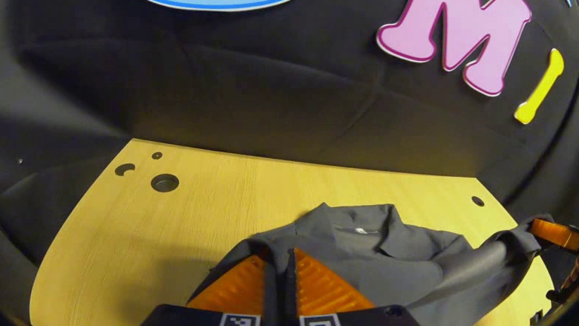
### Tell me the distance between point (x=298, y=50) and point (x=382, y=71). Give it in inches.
5.8 in.

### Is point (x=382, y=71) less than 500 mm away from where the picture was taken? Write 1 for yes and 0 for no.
1

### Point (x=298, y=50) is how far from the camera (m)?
0.318 m.

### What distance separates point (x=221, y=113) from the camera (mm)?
410 mm.

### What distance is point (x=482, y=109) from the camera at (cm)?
40.5 cm.

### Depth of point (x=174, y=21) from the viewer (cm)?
25.5 cm.

